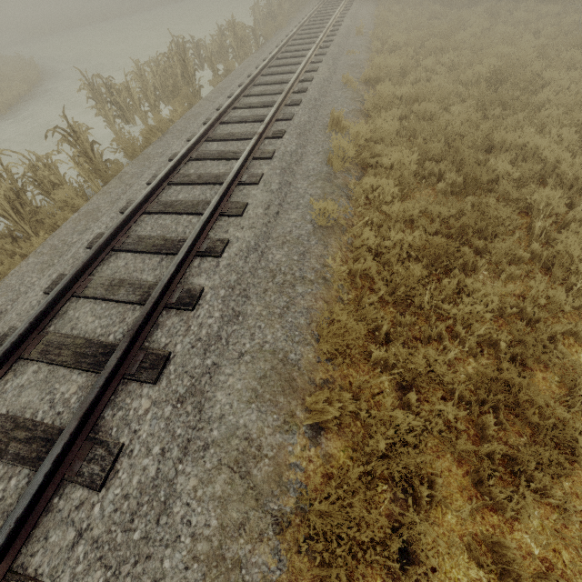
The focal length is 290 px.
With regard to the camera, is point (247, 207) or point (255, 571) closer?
point (255, 571)

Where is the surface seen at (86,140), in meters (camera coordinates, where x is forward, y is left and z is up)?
(7.19, 5.05, 3.72)

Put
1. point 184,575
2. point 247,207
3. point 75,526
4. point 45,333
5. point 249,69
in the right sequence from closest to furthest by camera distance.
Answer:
point 184,575 → point 75,526 → point 45,333 → point 247,207 → point 249,69

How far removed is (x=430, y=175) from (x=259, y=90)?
6.27 metres

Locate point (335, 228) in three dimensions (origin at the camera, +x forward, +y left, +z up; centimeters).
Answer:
(487, -74, 104)

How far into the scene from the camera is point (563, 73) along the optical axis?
7.86 metres

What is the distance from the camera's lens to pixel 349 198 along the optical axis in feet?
18.2

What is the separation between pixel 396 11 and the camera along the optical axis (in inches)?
615

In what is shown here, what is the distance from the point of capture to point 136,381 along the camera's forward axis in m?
3.24

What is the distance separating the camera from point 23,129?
12.6 m

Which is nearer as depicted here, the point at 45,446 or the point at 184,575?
the point at 184,575

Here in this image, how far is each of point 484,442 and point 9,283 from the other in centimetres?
720

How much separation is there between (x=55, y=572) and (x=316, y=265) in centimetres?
395

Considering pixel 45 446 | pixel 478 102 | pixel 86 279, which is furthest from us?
pixel 478 102

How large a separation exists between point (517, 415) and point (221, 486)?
3191mm

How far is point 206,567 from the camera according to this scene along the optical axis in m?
2.30

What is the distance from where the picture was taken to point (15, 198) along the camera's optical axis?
5918 mm

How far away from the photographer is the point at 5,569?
227cm

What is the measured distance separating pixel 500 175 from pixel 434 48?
8181 millimetres

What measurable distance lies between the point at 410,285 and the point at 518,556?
281 cm

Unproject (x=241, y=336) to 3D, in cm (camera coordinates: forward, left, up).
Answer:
(364, 62, -56)

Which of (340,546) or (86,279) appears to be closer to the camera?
(340,546)
